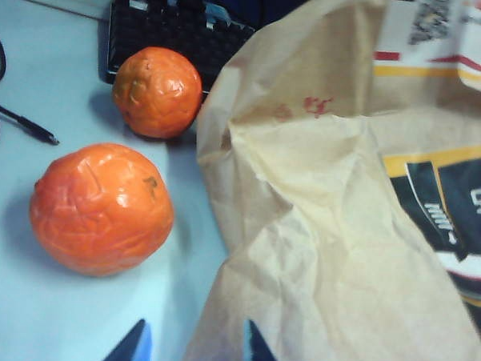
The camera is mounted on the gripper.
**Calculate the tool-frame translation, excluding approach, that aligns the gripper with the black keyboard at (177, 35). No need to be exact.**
56 mm to the left, then 23 mm up.

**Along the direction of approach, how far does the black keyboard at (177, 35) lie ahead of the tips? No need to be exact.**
About 376 mm.

